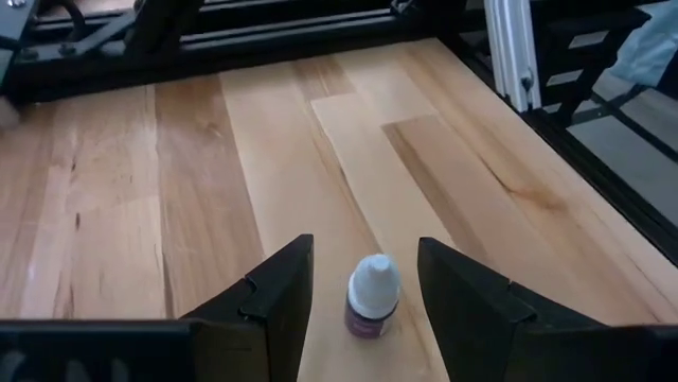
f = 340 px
To grasp the white cap at (375, 277), the gripper must open about 0.017 m.
The distance between the lens and the white cap at (375, 277) is 0.111 m.
